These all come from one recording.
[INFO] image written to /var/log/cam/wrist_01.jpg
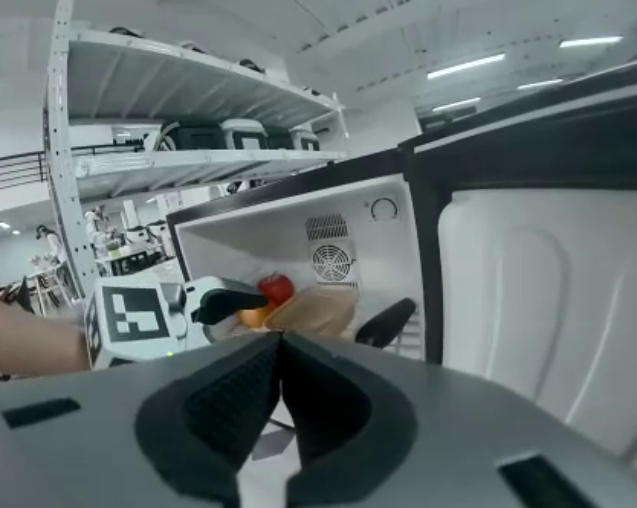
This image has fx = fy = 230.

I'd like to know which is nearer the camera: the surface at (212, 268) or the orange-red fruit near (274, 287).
surface at (212, 268)
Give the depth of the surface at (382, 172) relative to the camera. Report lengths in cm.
20
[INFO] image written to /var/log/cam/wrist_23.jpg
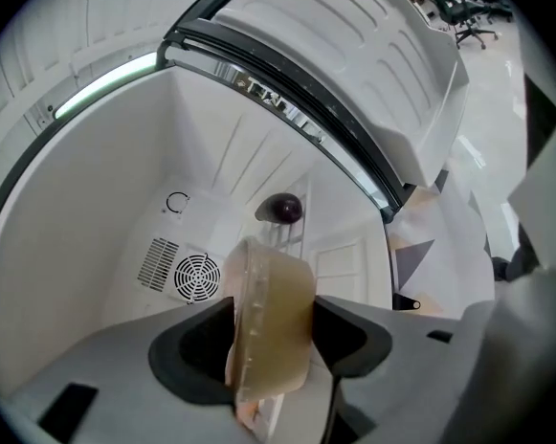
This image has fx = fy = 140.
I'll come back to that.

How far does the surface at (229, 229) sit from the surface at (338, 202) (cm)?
22
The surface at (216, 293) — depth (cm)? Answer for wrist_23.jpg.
23
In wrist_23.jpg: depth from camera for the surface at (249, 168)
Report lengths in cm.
23
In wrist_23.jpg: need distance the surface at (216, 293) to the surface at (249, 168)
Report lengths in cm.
22
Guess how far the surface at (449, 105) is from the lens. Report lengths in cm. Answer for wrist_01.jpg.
406
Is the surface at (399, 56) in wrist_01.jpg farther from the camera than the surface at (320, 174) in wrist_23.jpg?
Yes
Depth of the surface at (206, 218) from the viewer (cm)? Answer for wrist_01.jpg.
31
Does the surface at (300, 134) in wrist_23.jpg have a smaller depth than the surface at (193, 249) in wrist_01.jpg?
Yes
